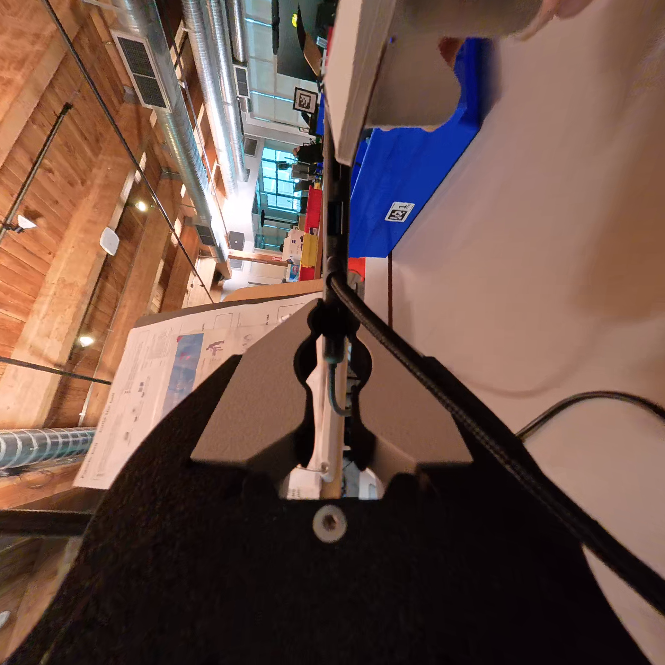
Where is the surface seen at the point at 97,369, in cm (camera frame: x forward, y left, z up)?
(376.8, 317.9, -49.4)

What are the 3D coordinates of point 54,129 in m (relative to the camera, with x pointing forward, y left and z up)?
(2.740, 2.726, 1.998)

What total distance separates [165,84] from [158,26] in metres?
0.457

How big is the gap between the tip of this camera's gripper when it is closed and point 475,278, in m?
0.168

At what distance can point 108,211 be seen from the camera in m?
3.234

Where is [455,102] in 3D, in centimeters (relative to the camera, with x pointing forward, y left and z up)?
(13.8, -6.1, 11.4)

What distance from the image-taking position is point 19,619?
2.946 m

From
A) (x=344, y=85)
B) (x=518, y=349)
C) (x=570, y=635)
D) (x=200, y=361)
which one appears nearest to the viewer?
(x=570, y=635)

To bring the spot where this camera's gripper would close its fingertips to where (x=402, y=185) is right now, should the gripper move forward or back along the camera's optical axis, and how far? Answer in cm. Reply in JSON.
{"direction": "forward", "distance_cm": 18.9}

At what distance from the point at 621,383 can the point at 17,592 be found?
519.8cm

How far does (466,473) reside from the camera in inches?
2.45

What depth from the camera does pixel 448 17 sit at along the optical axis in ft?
0.279

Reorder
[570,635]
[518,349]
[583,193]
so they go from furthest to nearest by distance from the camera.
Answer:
[518,349] → [583,193] → [570,635]

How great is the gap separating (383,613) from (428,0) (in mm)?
147

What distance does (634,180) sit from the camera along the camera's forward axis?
0.138m

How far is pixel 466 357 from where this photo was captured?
254 millimetres

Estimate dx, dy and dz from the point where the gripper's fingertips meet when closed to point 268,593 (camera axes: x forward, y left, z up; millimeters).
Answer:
(-110, 10, -54)

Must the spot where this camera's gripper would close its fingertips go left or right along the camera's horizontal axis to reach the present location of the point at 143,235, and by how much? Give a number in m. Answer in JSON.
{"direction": "left", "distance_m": 3.048}

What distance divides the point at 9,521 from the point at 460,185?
1055 millimetres

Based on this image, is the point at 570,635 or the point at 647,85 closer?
the point at 570,635

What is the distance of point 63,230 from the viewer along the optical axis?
304.0cm

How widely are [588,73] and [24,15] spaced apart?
417.5 centimetres

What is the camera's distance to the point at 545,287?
7.11 inches

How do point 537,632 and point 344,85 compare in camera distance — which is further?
point 344,85

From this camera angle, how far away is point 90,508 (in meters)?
2.822

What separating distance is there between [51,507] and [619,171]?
4.046m

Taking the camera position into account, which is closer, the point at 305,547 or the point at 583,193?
the point at 305,547
